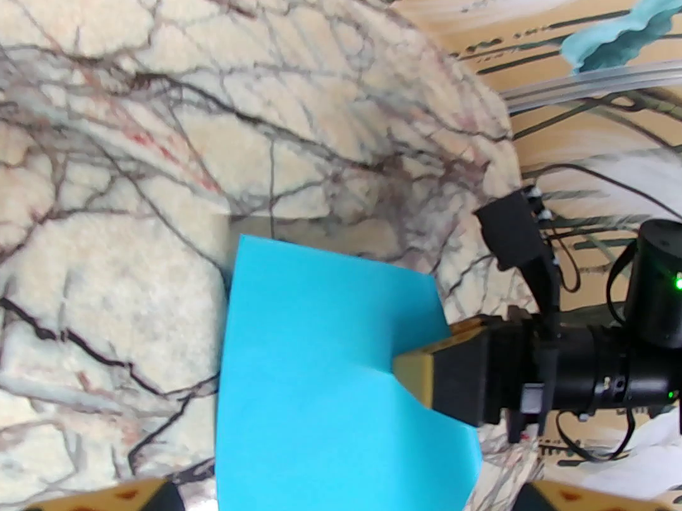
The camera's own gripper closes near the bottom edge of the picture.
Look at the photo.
> How far is it from the fingertips to the blue paper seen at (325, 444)?
181 millimeters
